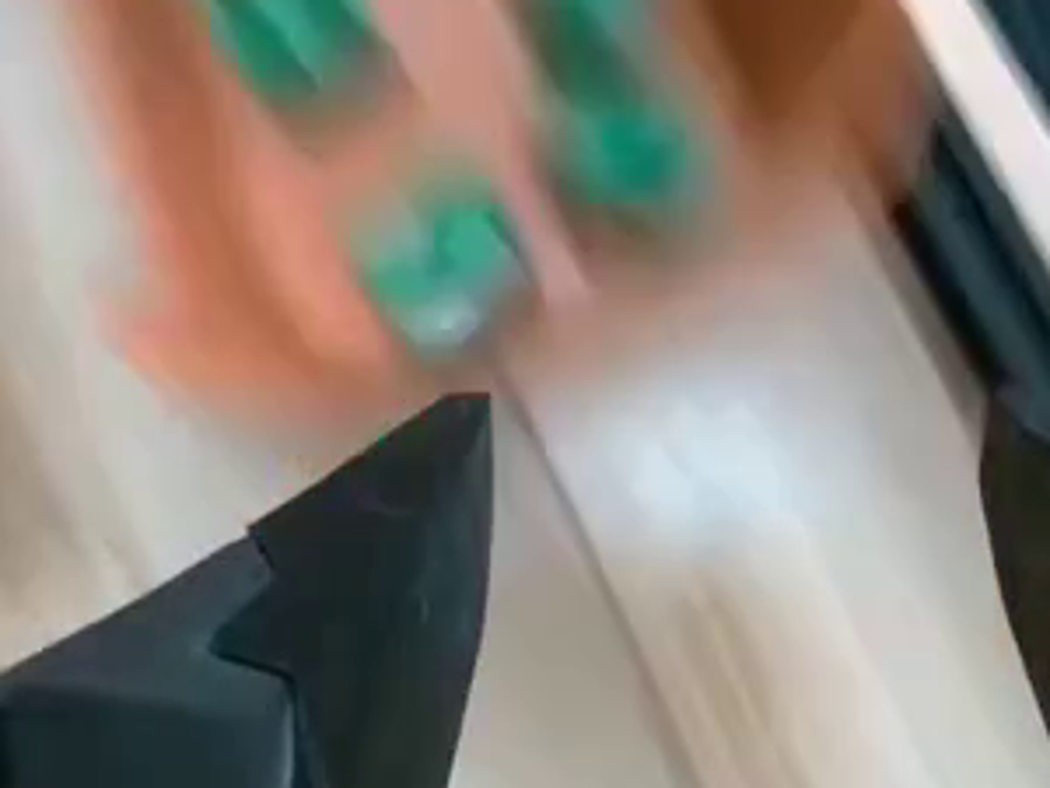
Input: How wide does the green block @ x=442, y=257 measure?
Options: 7.3 cm | 15.4 cm | 32.7 cm | 3.4 cm
Output: 3.4 cm
